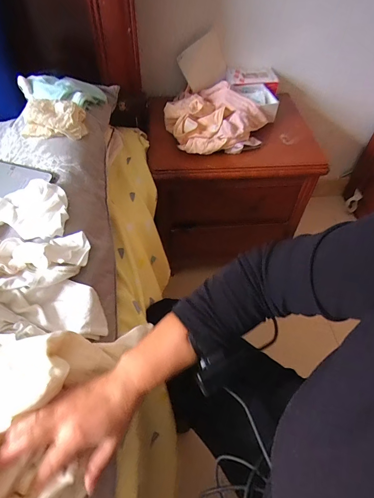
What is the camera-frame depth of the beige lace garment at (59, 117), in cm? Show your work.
Opposite edges: (23, 118), (85, 120)
Physical span parallel to the image plane ≈ 12.3 cm
Span in pixels = √((85 - 23)² + (120 - 118)²) = 62 px
Focal length ≈ 310 px
Depth = focal length × physical span / span in pixels = 310 × 12.3 / 62 = 61.5 cm
